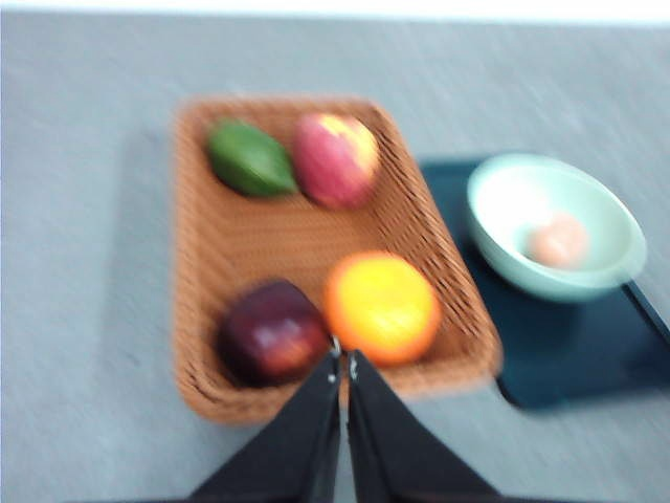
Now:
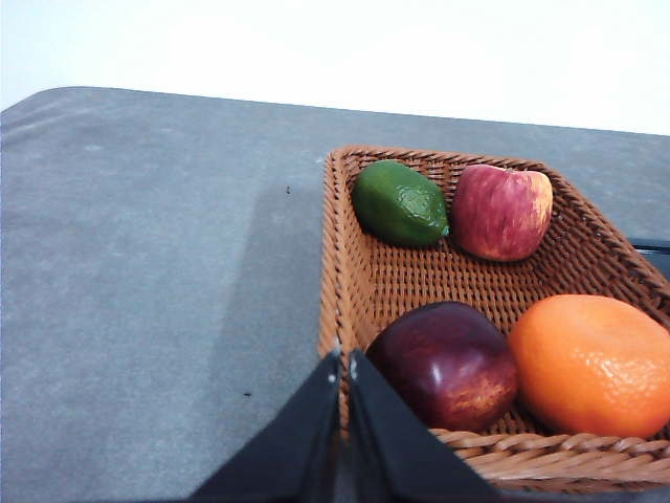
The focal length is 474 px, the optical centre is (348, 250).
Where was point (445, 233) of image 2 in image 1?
[291, 187]
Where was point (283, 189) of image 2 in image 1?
[146, 135]
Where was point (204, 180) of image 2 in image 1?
[63, 134]
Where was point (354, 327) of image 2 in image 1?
[207, 305]
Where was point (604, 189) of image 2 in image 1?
[449, 99]
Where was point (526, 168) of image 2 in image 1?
[364, 110]
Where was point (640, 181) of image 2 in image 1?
[483, 85]
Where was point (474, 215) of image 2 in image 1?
[313, 173]
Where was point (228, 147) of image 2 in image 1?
[82, 83]
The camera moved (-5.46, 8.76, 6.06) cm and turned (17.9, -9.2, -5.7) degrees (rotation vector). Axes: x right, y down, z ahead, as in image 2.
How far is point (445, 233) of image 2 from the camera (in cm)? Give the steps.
Match in image 1: (291, 187)
Lens distortion: small
With the camera's turn undone = (291, 187) rotated by (-17.9, 9.2, 5.7) degrees = (367, 335)
Disparity in y = 335 - 233 = 102 px
Pixels from centre = 335 - 250 = 85 px
Depth = (focal length × move down - pixels from centre × move ahead) / disparity = (474 × 8.76 - 85 × 6.06) / 102 = (4152.24 - 515.1) / 102 = 3637.14 / 102 = 35.7 cm
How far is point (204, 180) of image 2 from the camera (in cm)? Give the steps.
Match in image 1: (63, 134)
Lens distortion: small
With the camera's turn undone = (63, 134) rotated by (-17.9, 9.2, 5.7) degrees = (170, 266)
Disparity in y = 266 - 180 = 86 px
Pixels from centre = 266 - 250 = 16 px
Depth = (focal length × move down - pixels from centre × move ahead) / disparity = (474 × 8.76 - 16 × 6.06) / 86 = (4152.24 - 96.96) / 86 = 4055.28 / 86 = 47.2 cm
